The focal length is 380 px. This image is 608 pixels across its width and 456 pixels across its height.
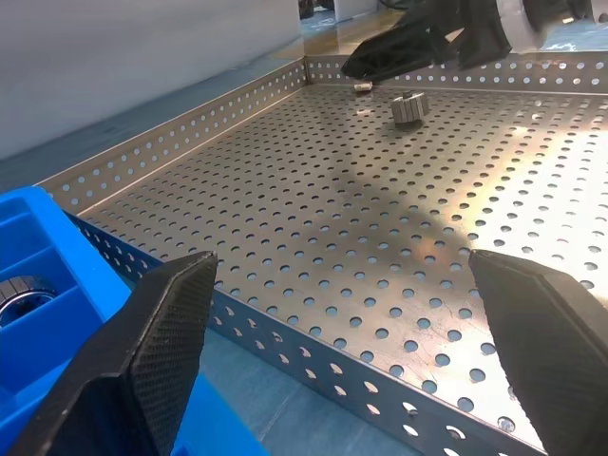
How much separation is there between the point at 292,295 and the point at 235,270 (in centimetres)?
5.1

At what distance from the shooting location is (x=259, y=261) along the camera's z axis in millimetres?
249

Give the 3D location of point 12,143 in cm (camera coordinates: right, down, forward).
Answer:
(-40.5, -12.3, 51.1)

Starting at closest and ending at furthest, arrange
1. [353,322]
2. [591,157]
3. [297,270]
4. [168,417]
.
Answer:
1. [168,417]
2. [353,322]
3. [297,270]
4. [591,157]

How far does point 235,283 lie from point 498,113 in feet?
1.017

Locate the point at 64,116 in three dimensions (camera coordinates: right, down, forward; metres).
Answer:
(-0.356, -0.172, 0.547)

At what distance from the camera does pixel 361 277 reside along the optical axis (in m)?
0.222

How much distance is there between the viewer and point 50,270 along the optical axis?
22.2 cm

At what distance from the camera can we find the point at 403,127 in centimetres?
38.2

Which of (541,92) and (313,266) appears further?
(541,92)

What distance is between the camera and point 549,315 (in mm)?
72

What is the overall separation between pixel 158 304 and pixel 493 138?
33.8cm

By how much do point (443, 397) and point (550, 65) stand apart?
379mm

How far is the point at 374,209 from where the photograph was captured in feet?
0.900

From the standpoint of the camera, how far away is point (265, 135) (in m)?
0.437

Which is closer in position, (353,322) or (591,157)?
(353,322)

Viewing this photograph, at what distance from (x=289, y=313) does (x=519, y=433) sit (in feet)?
0.385

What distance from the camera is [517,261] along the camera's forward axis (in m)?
0.088

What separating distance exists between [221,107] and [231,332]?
339 millimetres

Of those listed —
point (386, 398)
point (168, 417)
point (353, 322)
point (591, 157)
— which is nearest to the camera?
point (168, 417)

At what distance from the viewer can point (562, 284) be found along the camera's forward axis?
0.075m

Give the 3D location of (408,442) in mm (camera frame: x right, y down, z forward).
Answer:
(41, 82, 143)

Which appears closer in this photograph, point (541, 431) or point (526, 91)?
point (541, 431)
